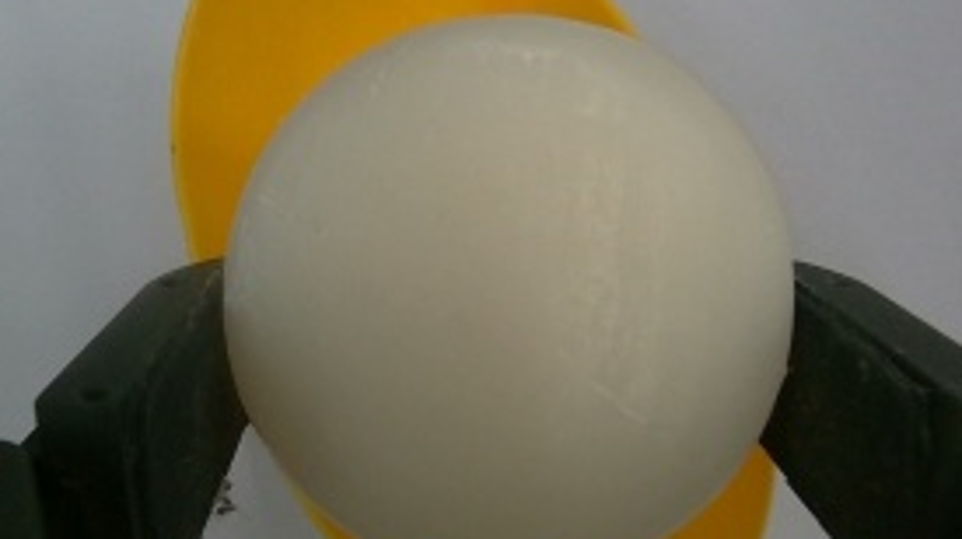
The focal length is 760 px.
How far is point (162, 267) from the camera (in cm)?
17.3
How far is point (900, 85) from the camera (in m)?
0.163
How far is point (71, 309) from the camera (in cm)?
17.3
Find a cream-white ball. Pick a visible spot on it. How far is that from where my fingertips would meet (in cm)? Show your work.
Where the fingertips would meet: pixel (496, 313), depth: about 11.2 cm
Cream-white ball: pixel (512, 260), depth: about 7.3 cm
Forward = object depth - fingertip depth = 7.3 - 11.2 = -3.9 cm
Right of the fingertips: about -0.1 cm
Down from the fingertips: about -0.7 cm
Straight-line distance = sqrt(forward^2 + right^2 + down^2) = sqrt((-3.9)^2 + (-0.1)^2 + (-0.7)^2) = 4.0 cm
